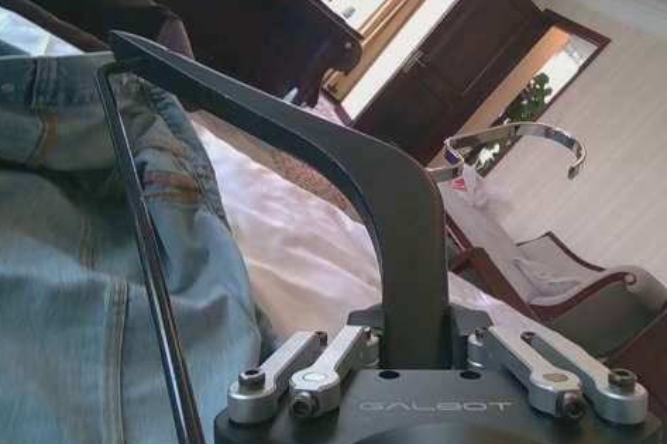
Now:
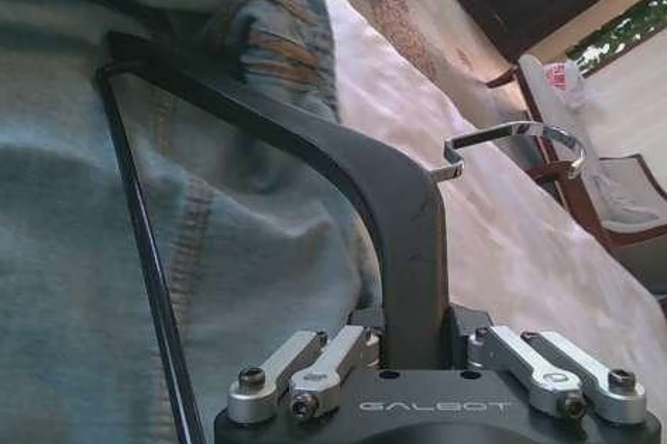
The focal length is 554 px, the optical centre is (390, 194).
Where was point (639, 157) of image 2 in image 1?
[550, 234]
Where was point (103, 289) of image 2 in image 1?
[52, 369]
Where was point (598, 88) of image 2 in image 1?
[497, 182]
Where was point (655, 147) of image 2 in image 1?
[560, 222]
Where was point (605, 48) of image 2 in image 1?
[496, 148]
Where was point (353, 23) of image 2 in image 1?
[237, 161]
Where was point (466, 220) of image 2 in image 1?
[367, 298]
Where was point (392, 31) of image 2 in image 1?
[297, 173]
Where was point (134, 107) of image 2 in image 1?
[59, 243]
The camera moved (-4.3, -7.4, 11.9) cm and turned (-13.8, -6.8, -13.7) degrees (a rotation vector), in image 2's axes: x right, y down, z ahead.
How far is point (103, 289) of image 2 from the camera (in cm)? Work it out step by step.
Same point in image 1: (52, 369)
Lens distortion: small
With the camera's turn undone = (52, 369) rotated by (13.8, 6.8, 13.7) degrees = (131, 156)
Parallax in y = 156 − 289 = -133 px
Pixels from centre = 156 − 194 = -38 px
Depth = (focal length × move down − pixels from centre × move ahead) ÷ parallax = (554 × (-7.4) − (-38) × 11.9) ÷ (-133) = (-4099.6 − (-452.2)) ÷ (-133) = -3647.4 ÷ (-133) = 27.4 cm
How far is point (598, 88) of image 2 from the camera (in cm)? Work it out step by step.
Same point in image 1: (497, 182)
Lens distortion: small
With the camera's turn undone = (497, 182) rotated by (13.8, 6.8, 13.7) degrees = (587, 80)
Parallax in x = 587 − 598 = -11 px
Pixels from centre = 587 − 390 = 197 px
Depth = (focal length × move right − pixels from centre × move ahead) ÷ parallax = (554 × (-4.3) − 197 × 11.9) ÷ (-11) = (-2382.2 − 2344.3) ÷ (-11) = -4726.5 ÷ (-11) = 429.7 cm
